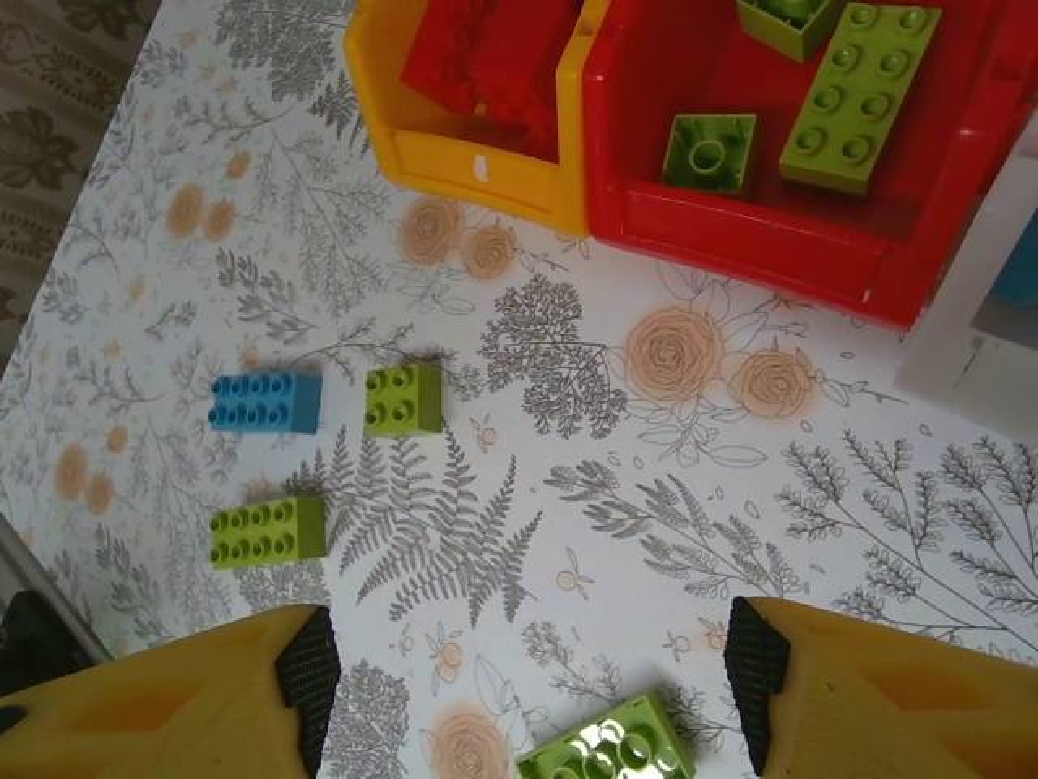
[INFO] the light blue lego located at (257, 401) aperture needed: 3.1 cm
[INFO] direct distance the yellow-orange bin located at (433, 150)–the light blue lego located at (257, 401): 16.6 cm
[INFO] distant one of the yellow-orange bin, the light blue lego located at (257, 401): The light blue lego
